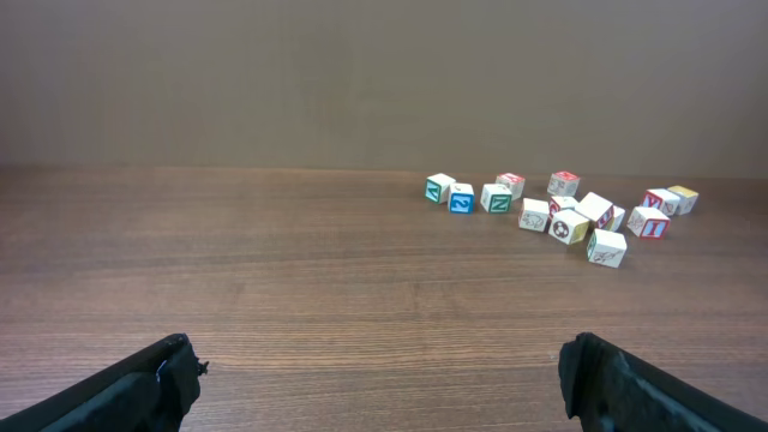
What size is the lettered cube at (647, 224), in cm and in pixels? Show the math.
Real size ≈ 4.1 cm
Opposite edges: (642, 236), (656, 208)
Size in the image = √((656 − 642)² + (236 − 208)²) = 31 px
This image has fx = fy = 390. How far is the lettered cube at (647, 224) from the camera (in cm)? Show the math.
Distance from the camera = focal length × real size ÷ size in the image = 390 × 4.1 ÷ 31 = 51.6 cm
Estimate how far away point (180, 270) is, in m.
0.383
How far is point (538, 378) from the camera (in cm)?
29.8
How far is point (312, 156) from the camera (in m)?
0.610
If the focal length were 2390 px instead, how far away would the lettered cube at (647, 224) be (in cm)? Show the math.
Distance from the camera = focal length × real size ÷ size in the image = 2390 × 4.1 ÷ 31 = 316.1 cm
